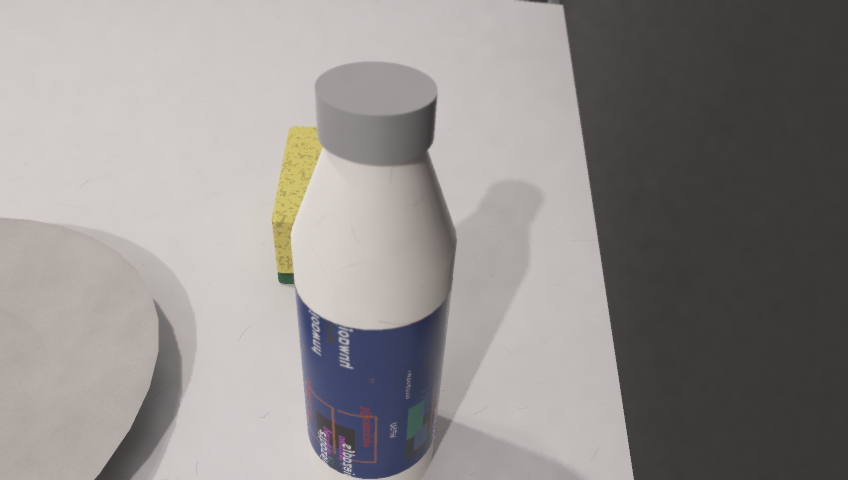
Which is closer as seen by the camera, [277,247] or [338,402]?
[338,402]

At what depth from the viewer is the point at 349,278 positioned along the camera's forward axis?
167 millimetres

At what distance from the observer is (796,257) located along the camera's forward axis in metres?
0.147

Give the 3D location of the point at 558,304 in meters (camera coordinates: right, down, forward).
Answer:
(0.066, 0.032, 0.319)

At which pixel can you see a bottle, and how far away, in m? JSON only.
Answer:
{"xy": [373, 275], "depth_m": 0.166}

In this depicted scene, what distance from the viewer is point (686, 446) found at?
19.8 centimetres

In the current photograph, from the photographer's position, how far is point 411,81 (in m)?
0.161

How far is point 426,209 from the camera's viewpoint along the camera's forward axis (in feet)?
0.550

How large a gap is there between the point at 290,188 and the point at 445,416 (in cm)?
13.1

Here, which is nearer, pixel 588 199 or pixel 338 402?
pixel 338 402

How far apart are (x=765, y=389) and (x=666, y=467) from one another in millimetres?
71

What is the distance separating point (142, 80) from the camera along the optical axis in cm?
48.3

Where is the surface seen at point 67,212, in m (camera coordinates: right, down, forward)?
(-0.195, -0.015, 0.353)

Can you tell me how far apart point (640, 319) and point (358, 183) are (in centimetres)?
15.3

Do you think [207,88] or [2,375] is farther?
[207,88]

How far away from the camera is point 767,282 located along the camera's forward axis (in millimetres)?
159

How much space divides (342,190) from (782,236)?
0.107 m

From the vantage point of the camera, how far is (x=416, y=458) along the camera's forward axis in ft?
0.745
